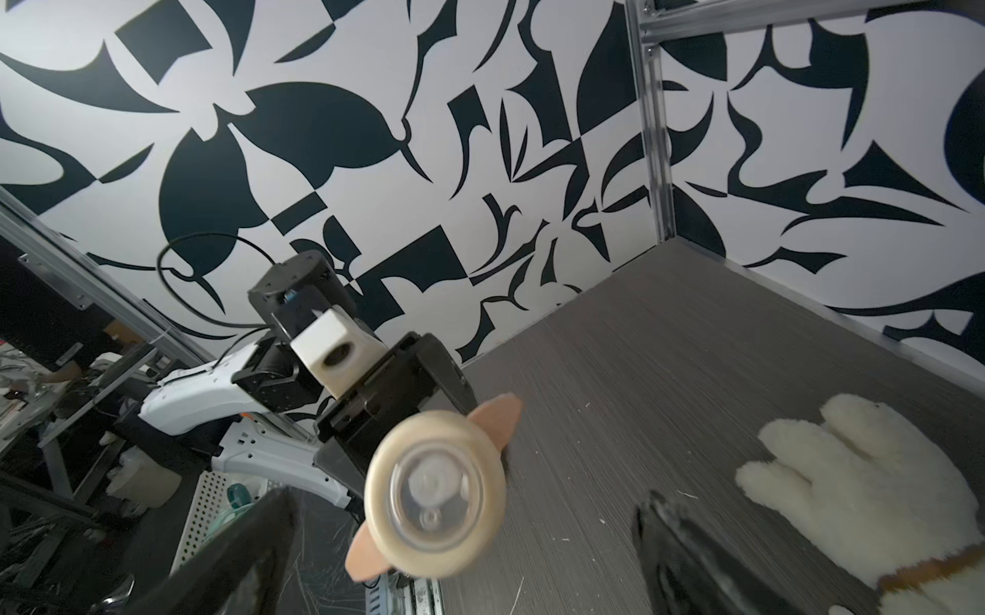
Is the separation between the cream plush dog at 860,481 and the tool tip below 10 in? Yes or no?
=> no
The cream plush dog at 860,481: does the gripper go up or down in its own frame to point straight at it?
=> down
